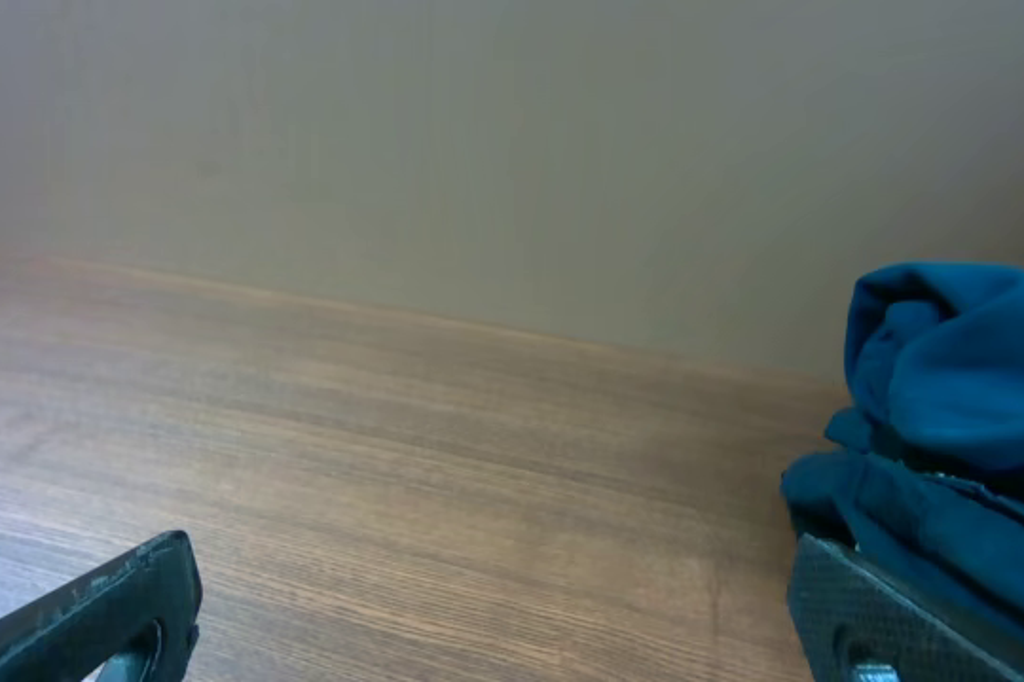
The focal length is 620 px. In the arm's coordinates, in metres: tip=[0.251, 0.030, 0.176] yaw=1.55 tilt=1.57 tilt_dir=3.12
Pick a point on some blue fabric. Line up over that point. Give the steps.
Blue fabric: at (983, 347)
Where the gripper would land: below the picture
Gap right in the picture ~ 0.222 m
Gap up in the picture ~ 0.187 m
Picture right, in the arm's axes = (cos(yaw), sin(yaw)) = (cos(1.55), sin(1.55)) = (0.021, 1.000)
Picture up, in the arm's axes = (-sin(yaw), cos(yaw)) = (-1.000, 0.021)
Move = gap right * picture right + gap up * picture up = 0.222 * (0.021, 1.000) + 0.187 * (-1.000, 0.021) = (-0.182, 0.226) m
New position = tip + move = (0.251, 0.030) + (-0.182, 0.226) = (0.069, 0.256) m
Distance to move = sqrt((-0.182)**2 + 0.226**2) = 0.290 m
Lined up already (within 0.02 m)? 0.290 >= 0.02, so no
